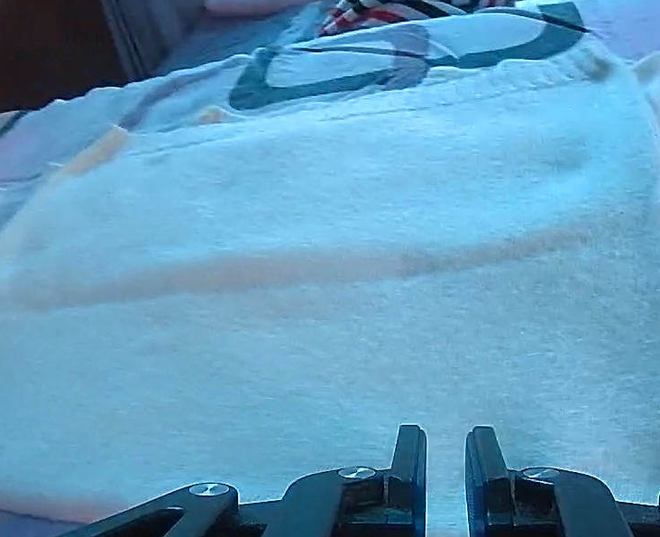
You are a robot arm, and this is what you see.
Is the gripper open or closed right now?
The gripper is slightly open, with a gap between its jaws.
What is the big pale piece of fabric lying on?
A patterned cloth
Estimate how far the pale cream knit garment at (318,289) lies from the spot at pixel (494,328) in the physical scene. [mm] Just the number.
77
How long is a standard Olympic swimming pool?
A standard Olympic swimming pool is 50 metres long.
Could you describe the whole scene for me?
A large pale piece of fabric is spread out over a cloth with a bold, dark curving pattern. Some striped material with red, black and white sits at the far edge, near a dark area in the corner. Two black gripper jaws reach in from the bottom of the view.
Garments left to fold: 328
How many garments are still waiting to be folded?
There are 328 garments left to fold.
